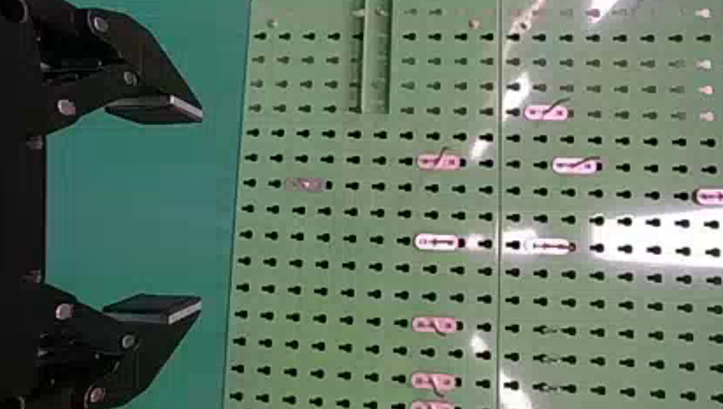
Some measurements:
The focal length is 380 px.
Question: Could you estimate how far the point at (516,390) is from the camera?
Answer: Approx. 76.5 centimetres

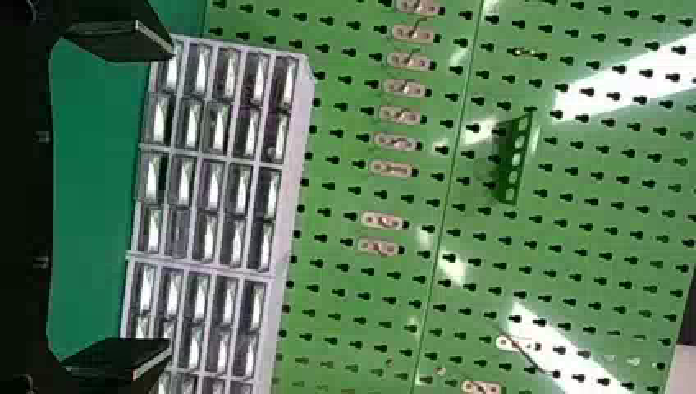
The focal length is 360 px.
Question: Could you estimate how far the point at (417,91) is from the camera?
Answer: Approx. 75.2 centimetres

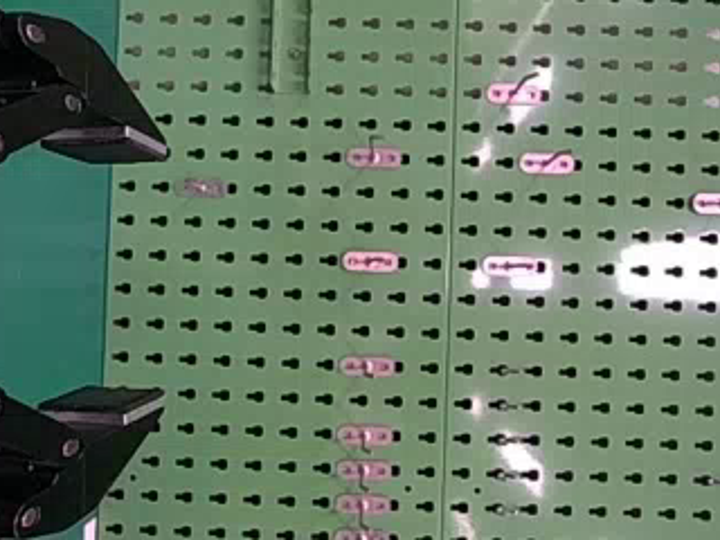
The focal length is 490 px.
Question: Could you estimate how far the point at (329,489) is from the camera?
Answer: Approx. 79.7 centimetres

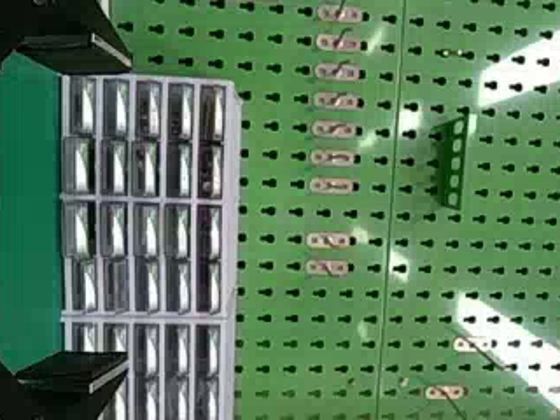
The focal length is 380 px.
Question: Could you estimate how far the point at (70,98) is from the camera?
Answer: Approx. 59.2 centimetres

